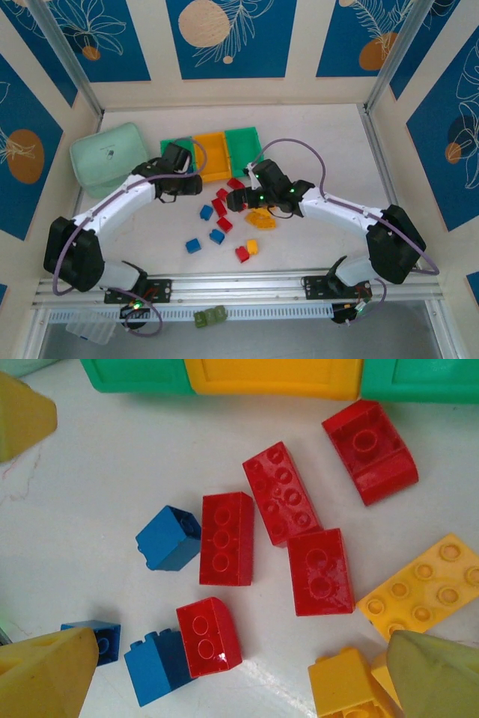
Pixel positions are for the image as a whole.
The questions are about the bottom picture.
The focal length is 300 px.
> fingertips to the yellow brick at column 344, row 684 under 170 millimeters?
Yes
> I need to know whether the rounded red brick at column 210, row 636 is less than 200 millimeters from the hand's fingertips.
Yes
